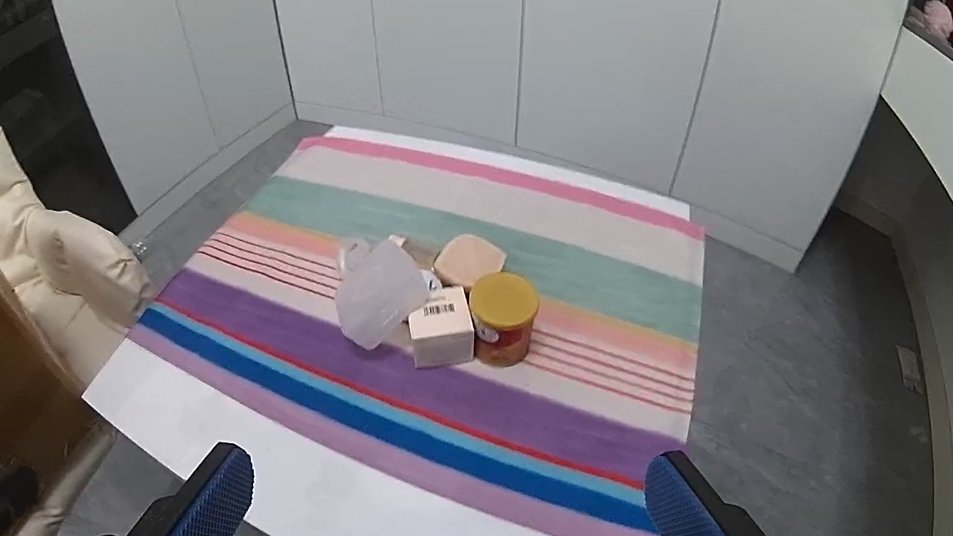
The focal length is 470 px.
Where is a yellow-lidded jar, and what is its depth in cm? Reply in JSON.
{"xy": [501, 300], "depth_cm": 38.4}
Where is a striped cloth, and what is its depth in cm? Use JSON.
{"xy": [548, 445], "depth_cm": 36.6}
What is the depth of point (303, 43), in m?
1.40
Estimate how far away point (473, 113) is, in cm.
133.0
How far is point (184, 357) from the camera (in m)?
0.43
